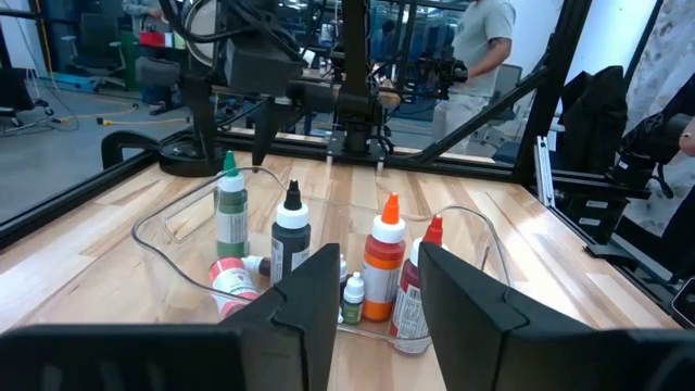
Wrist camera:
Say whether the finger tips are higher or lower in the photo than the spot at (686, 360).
Higher
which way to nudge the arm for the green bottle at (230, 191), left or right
Left
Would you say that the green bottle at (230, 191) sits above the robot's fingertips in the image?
Yes
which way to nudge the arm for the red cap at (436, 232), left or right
Right
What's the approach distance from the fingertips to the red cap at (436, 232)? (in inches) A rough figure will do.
6 inches
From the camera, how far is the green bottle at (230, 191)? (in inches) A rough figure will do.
14 inches
